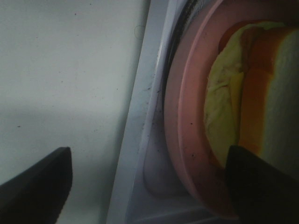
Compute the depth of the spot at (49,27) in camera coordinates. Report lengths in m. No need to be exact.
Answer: Approximately 0.18 m.
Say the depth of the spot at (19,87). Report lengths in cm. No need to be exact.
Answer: Its depth is about 18 cm.
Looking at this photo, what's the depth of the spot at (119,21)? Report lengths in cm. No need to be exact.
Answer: 21 cm from the camera.
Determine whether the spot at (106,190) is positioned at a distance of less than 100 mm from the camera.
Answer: no
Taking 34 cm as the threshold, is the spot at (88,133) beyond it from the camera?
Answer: no
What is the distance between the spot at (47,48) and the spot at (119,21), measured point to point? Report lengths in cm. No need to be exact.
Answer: ~7 cm
